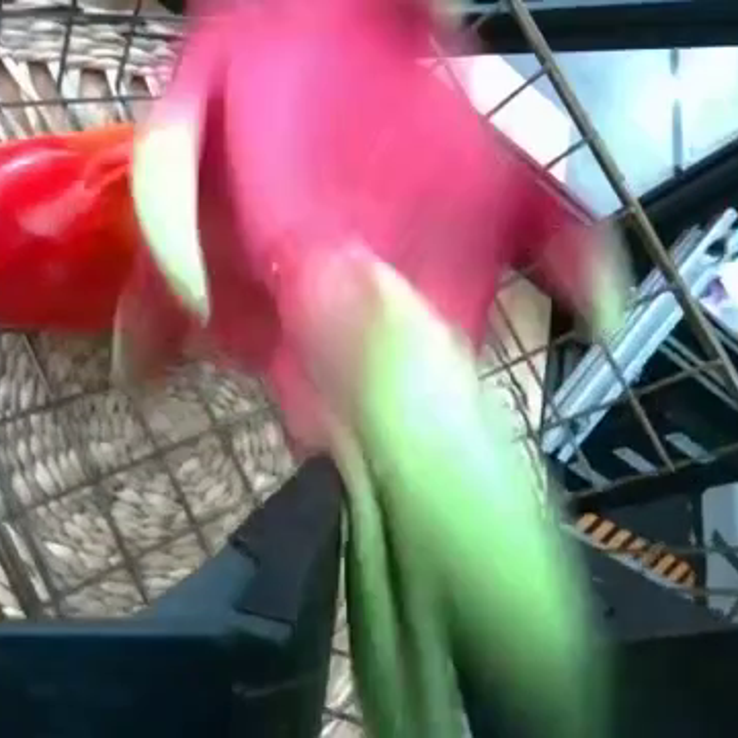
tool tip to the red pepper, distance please 135mm
